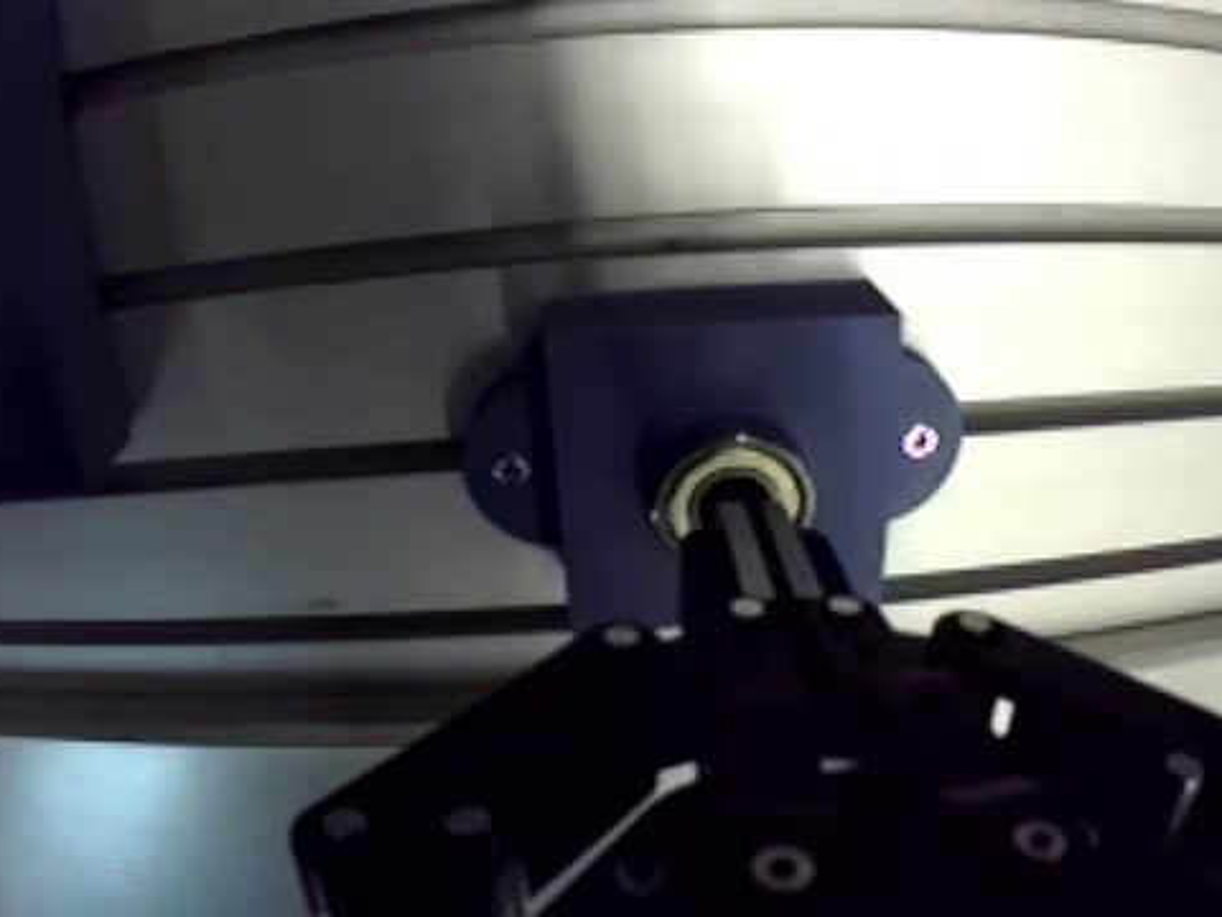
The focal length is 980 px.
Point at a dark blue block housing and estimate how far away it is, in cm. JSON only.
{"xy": [625, 380], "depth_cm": 20.0}
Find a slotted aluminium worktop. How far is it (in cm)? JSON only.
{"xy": [1185, 304], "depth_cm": 21.6}
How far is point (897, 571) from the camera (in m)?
0.25
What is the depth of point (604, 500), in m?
0.21
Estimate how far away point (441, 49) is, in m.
0.19
